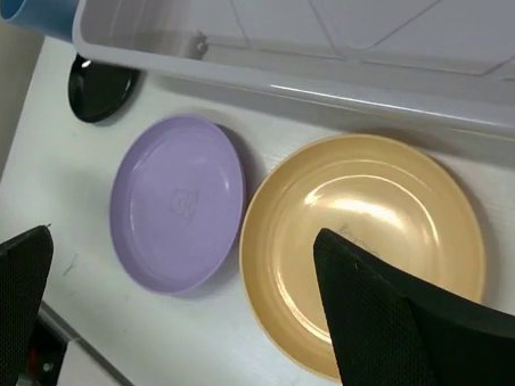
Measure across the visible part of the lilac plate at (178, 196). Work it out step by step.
Physical size ≈ 20.0 cm
Opposite edges: (159, 291), (194, 116)
Apparent size = √((194 − 159)² + (291 − 116)²) = 178 px
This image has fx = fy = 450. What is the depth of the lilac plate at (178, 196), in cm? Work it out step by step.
Distance from the camera = focal length × physical size ÷ apparent size = 450 × 20.0 ÷ 178 = 50.6 cm
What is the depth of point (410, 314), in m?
0.080
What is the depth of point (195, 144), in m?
0.514
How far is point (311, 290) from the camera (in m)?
0.396
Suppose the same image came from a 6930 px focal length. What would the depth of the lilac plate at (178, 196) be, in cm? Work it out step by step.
Distance from the camera = focal length × physical size ÷ apparent size = 6930 × 20.0 ÷ 178 = 778.7 cm
